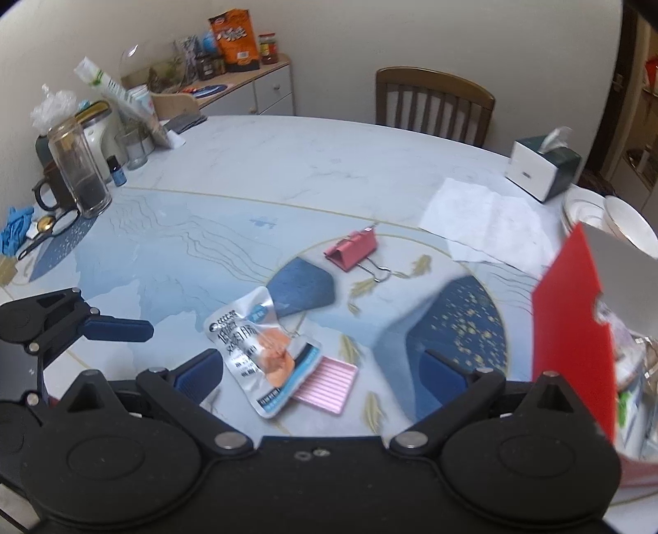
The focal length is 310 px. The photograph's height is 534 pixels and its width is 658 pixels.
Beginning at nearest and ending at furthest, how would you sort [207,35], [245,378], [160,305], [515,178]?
[245,378] < [160,305] < [515,178] < [207,35]

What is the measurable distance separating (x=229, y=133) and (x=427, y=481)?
656 mm

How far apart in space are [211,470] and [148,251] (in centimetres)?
37.0

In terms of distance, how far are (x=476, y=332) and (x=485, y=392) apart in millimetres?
215

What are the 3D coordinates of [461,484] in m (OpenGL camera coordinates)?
(0.025, -0.036, -0.041)

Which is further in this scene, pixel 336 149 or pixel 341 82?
pixel 341 82

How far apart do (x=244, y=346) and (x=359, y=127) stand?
49.0cm

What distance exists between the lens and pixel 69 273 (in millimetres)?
331

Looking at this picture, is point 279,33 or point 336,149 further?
point 279,33

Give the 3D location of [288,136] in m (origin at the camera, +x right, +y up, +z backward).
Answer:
(-0.065, 0.273, -0.529)

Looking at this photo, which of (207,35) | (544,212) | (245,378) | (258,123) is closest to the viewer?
(245,378)

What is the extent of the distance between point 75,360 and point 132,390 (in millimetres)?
277

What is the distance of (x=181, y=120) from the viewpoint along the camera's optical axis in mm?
630

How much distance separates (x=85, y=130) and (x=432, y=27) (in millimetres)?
1090

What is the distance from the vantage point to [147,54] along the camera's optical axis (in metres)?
0.66

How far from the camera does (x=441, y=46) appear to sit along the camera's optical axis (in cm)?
79.2

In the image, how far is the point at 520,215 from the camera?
366 mm

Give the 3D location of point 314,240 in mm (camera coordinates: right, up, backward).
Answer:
(-10, 46, -345)

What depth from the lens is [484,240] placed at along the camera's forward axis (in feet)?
1.09

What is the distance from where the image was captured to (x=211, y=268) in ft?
1.06

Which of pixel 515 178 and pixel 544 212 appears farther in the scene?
pixel 515 178

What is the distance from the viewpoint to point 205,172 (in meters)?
0.46

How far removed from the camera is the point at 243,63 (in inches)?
34.60
